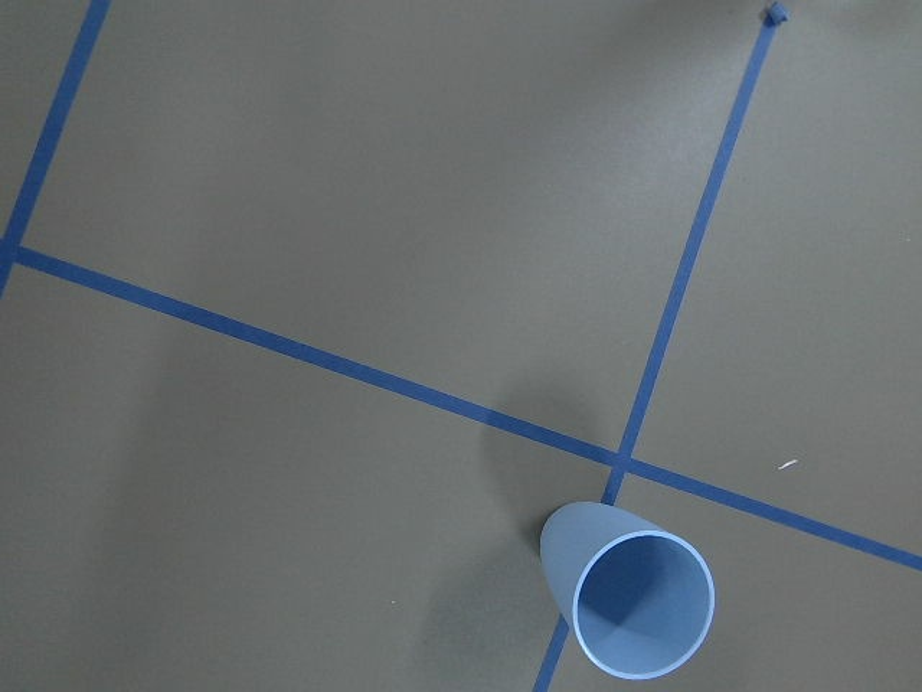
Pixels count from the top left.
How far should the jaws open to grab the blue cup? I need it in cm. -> about 7.5 centimeters
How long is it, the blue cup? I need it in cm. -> about 10.6 centimeters
